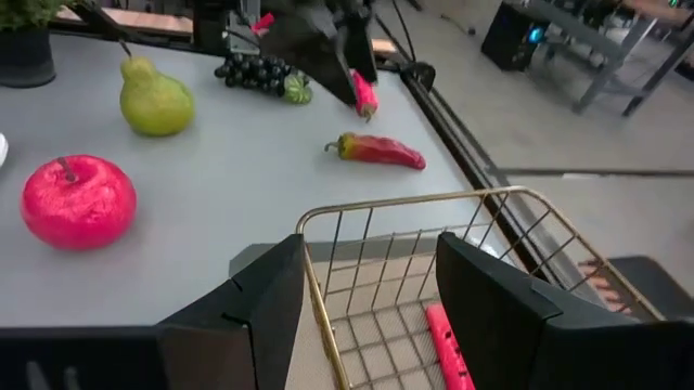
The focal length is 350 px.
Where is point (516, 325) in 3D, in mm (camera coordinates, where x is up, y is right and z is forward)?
(-25, 32, 66)

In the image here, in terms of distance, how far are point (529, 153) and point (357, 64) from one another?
2.268 meters

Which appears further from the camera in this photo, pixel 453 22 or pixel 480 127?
pixel 453 22

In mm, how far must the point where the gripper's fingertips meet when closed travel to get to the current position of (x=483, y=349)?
40

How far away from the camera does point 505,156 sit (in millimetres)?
2217

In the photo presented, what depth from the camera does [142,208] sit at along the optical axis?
0.359m

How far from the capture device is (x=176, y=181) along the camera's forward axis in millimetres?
394

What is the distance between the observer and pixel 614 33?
2891 mm

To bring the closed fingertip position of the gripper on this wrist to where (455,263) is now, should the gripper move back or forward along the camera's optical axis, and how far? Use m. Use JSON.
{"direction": "back", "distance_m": 0.019}

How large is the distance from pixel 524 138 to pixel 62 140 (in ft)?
8.517

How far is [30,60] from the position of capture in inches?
17.24

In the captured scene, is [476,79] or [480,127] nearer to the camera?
[480,127]

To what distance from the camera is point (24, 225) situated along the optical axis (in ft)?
1.047

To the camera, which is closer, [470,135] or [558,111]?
[470,135]

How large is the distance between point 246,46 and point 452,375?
1.926 ft

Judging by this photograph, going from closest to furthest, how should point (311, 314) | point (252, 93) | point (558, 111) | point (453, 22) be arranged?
point (311, 314) < point (252, 93) < point (558, 111) < point (453, 22)

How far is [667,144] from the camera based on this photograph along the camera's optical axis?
9.261ft

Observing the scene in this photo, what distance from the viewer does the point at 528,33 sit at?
3147 millimetres

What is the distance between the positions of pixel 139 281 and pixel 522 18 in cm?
371.9

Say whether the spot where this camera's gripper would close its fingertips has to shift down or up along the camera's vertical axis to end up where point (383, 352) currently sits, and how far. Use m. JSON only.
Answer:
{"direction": "down", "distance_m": 0.117}

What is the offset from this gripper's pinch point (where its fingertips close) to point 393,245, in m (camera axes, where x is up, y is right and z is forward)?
(-0.038, 0.042, 0.282)

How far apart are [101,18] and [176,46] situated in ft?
0.352

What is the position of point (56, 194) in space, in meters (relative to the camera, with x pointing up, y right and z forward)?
(0.000, -0.223, 0.271)

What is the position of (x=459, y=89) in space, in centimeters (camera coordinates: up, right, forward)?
(84.9, 92.0, 284.0)

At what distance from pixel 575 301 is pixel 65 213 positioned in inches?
12.98

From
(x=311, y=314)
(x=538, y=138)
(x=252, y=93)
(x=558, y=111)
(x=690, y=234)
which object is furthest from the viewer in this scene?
(x=558, y=111)

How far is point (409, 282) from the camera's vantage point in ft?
1.183
